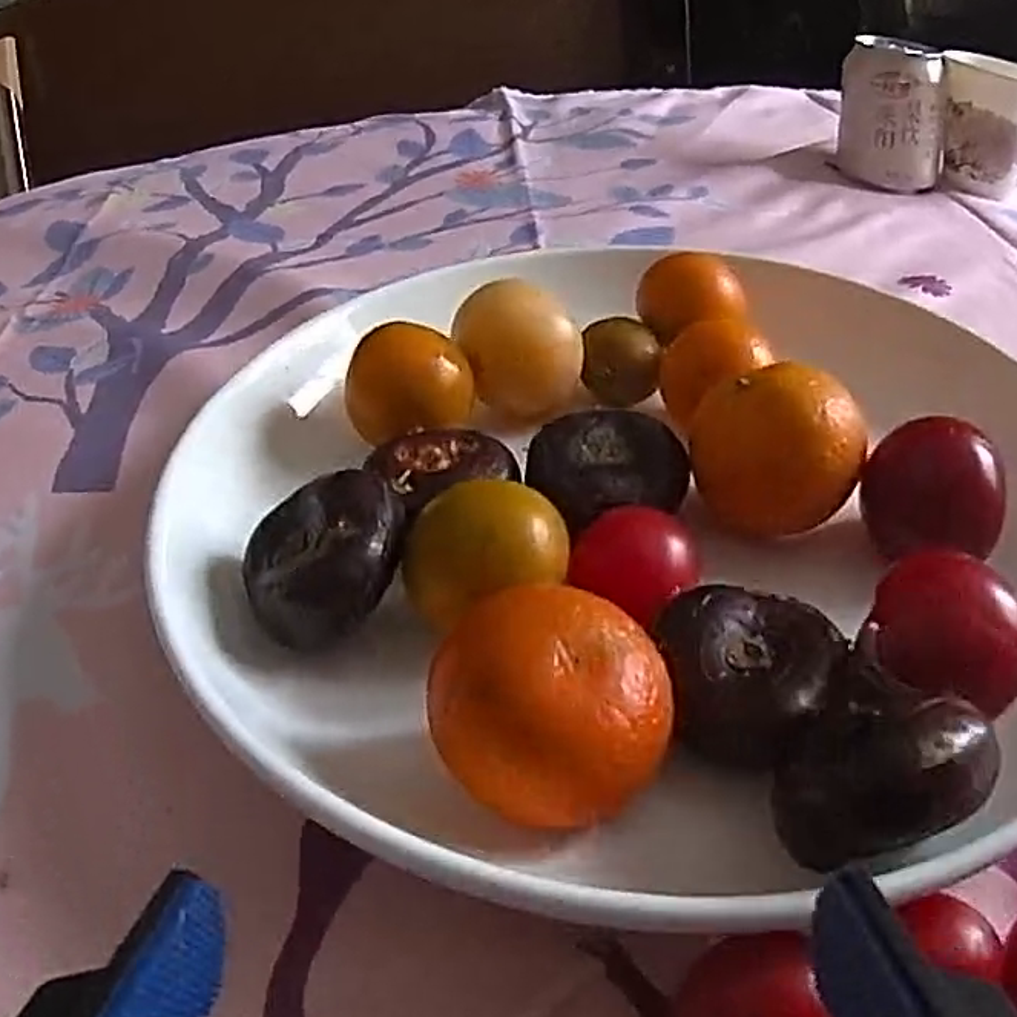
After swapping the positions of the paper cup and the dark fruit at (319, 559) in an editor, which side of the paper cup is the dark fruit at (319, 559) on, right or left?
right
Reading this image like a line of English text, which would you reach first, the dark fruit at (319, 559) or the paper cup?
the dark fruit
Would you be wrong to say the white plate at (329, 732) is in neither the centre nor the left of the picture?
yes
